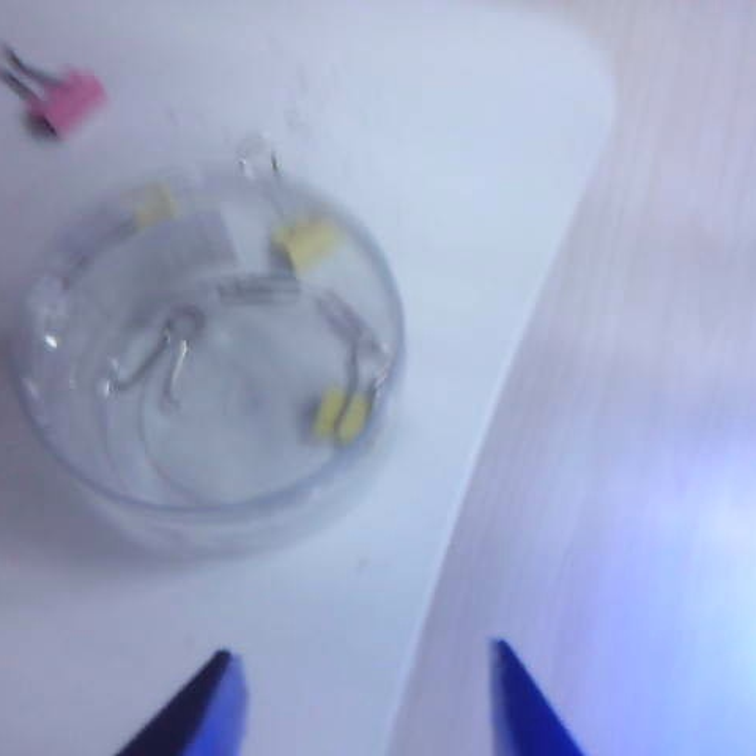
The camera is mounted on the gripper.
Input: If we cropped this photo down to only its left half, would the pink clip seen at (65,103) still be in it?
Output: yes
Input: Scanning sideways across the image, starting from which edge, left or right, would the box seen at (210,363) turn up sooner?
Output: left
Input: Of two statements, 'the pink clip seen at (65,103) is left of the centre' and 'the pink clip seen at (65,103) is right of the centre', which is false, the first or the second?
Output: the second
